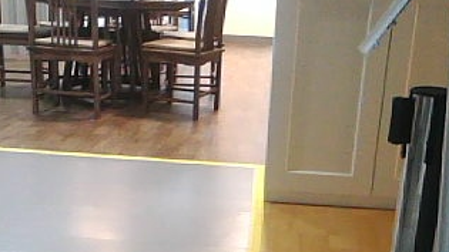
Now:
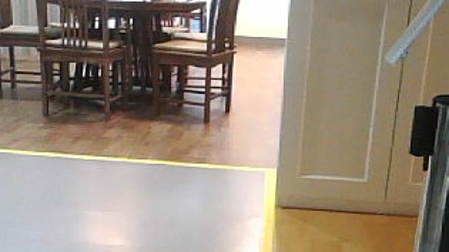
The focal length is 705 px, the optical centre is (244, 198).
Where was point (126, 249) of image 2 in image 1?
[117, 244]
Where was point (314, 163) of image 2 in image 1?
[301, 158]
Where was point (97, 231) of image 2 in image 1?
[88, 226]
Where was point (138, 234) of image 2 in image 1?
[129, 229]
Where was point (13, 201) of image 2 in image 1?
[5, 197]
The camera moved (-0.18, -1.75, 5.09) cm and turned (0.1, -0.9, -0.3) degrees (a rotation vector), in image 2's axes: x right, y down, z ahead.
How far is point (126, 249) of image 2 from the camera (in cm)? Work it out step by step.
In image 1: (117, 244)
Lens distortion: small
With the camera's turn undone = (117, 244) rotated by (-0.1, 0.9, 0.3) degrees = (128, 244)
Parallax in y = 244 - 249 = -5 px, too small to triangulate
Depth ≈ 259.7 cm
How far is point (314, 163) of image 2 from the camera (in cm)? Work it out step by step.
In image 1: (301, 158)
Lens distortion: small
With the camera's turn undone = (301, 158) rotated by (-0.1, 0.9, 0.3) degrees = (312, 160)
Parallax in y = 160 - 163 = -3 px, too small to triangulate
Depth ≈ 309.5 cm
